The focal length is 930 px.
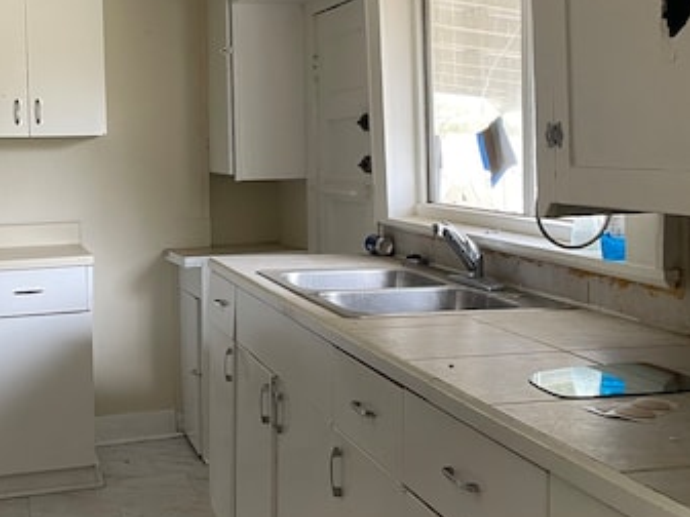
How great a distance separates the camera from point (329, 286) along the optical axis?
268 centimetres

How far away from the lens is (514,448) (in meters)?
1.27

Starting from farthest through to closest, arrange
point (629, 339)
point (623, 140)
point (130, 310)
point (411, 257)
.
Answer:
point (130, 310), point (411, 257), point (629, 339), point (623, 140)

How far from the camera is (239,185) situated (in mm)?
4411

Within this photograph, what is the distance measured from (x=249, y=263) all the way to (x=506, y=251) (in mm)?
887

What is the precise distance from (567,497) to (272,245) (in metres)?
3.28

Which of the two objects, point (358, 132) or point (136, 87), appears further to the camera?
point (136, 87)

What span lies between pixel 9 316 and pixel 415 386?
2.42m

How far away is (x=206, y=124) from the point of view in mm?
4284

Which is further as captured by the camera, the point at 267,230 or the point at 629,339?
the point at 267,230

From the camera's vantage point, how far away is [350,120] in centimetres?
341

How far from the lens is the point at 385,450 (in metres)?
1.73

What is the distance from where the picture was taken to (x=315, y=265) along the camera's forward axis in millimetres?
2868

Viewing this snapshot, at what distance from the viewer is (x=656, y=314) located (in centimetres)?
190

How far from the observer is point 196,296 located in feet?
12.9

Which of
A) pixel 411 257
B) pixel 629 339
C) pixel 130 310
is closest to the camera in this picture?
pixel 629 339

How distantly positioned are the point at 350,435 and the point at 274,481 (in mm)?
624

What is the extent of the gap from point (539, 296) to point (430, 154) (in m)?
0.84

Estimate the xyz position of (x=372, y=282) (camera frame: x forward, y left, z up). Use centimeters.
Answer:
(273, -8, -7)

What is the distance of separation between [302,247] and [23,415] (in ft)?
4.40

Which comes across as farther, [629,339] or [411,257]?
[411,257]

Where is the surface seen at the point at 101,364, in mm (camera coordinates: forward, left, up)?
(4232, 1121, -486)

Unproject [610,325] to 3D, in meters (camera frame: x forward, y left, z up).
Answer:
(1.92, -0.52, -0.13)
